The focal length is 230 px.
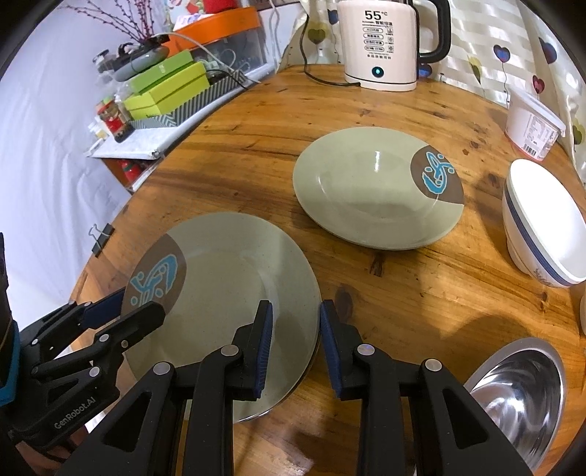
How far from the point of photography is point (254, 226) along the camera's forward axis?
15.7 centimetres

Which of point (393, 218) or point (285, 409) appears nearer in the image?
point (285, 409)

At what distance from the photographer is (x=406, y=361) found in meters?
0.115

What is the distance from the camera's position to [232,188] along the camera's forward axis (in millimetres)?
221

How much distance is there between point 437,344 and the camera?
0.115m

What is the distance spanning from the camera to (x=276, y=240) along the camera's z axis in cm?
14.9

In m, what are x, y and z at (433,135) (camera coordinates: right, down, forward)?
(0.175, -0.141, 0.214)

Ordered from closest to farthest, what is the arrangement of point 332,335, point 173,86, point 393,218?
point 332,335, point 393,218, point 173,86

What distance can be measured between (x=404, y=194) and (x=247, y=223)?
0.129m

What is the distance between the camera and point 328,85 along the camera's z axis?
0.330 metres

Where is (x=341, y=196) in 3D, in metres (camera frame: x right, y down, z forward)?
(0.040, -0.043, 0.178)

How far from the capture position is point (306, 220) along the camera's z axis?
0.182m

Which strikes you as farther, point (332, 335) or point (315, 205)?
point (315, 205)

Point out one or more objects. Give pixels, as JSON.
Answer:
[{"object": "steel bowl", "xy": [520, 395]}, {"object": "white tub", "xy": [531, 125]}]

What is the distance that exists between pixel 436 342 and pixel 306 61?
0.539 meters

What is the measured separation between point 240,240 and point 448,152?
243 mm

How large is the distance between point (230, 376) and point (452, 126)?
36.3cm

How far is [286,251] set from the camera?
144 millimetres
